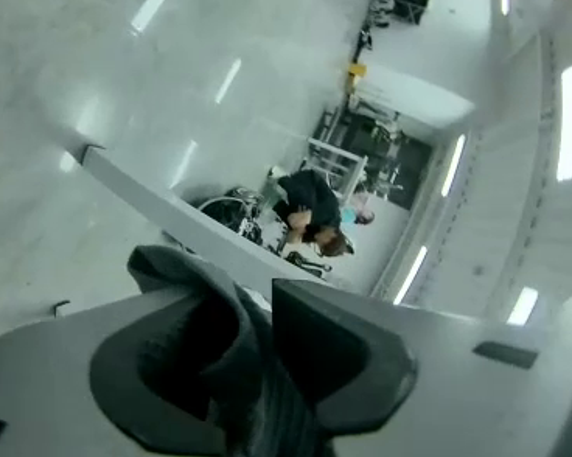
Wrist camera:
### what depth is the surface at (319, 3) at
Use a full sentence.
From where the picture was taken, the surface at (319, 3) is about 45.4 inches away.

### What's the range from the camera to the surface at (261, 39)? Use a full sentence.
The surface at (261, 39) is at a depth of 32.7 inches.

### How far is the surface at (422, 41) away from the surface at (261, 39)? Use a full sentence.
The straight-line distance between the surface at (422, 41) and the surface at (261, 39) is 167.3 inches.

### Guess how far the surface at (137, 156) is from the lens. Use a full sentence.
The depth of the surface at (137, 156) is 23.5 inches.

